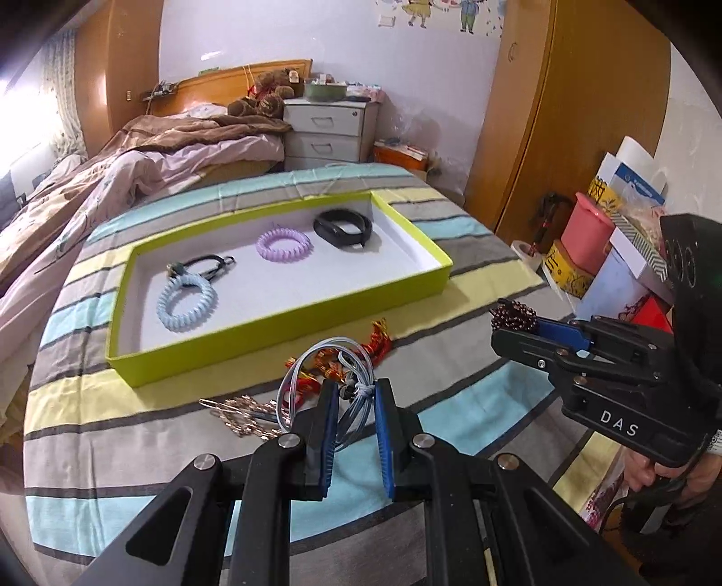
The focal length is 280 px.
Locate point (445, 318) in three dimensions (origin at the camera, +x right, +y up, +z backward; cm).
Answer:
(7.4, -0.2, -22.8)

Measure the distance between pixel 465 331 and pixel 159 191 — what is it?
3.024 ft

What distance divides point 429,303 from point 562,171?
0.926 metres

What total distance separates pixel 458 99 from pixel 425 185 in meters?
1.333

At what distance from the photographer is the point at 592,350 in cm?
13.6

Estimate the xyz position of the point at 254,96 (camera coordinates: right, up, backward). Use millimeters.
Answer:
(-613, 1293, -1169)

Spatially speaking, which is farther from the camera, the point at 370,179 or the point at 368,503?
the point at 370,179

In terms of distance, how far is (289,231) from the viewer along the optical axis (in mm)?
279

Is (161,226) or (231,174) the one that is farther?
(231,174)

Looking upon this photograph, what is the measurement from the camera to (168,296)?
0.653 feet

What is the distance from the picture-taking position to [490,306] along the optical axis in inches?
9.64

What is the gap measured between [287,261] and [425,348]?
14.8 cm

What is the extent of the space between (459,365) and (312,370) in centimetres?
10.7

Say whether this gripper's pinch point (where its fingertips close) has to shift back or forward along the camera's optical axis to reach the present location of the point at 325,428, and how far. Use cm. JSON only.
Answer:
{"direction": "back", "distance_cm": 4.9}

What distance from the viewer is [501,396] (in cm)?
17.9

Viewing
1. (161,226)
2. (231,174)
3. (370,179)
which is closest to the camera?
(161,226)

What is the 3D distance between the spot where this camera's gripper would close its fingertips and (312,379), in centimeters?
5.3

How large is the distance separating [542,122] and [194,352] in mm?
1050

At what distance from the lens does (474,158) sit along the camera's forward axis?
1.363 metres

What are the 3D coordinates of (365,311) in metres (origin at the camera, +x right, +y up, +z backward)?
(0.006, 0.003, -0.213)

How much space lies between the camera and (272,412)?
159mm

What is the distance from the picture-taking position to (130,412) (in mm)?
137

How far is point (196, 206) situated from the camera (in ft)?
1.077

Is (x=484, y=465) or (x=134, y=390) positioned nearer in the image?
(x=484, y=465)

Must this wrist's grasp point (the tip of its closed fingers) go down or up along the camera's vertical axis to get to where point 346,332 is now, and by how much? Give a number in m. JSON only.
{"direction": "up", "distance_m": 0.022}

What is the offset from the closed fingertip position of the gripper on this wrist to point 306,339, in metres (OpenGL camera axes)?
(-0.037, 0.018, -0.069)

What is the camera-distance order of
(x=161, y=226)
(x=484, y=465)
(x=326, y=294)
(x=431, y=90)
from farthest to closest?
(x=431, y=90)
(x=161, y=226)
(x=326, y=294)
(x=484, y=465)
